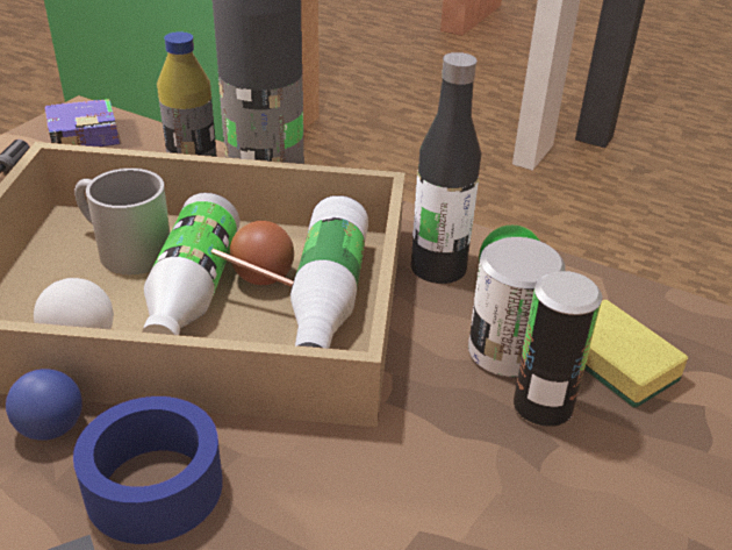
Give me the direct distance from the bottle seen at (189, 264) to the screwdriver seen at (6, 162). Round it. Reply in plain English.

That's roughly 14 in.

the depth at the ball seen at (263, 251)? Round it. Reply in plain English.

About 33 in from the camera.

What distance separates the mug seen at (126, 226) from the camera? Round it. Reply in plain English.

Approximately 33 in.

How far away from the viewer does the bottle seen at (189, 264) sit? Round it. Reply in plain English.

It's about 31 in away.

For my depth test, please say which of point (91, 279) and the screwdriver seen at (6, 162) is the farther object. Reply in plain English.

I'd go with the screwdriver seen at (6, 162).

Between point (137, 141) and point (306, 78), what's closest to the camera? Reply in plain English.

Closer: point (137, 141)

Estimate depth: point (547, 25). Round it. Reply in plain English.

I'd say 100 in.

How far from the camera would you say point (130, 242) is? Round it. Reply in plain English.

Around 34 in.

